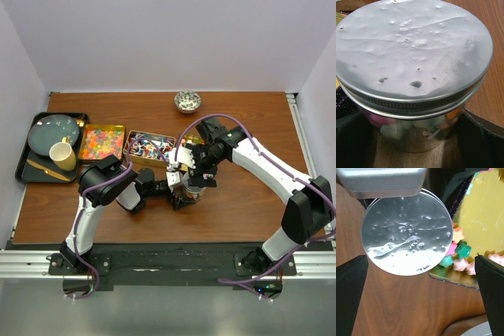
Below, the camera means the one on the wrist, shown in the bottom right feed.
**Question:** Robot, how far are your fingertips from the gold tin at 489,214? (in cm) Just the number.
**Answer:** 17.0

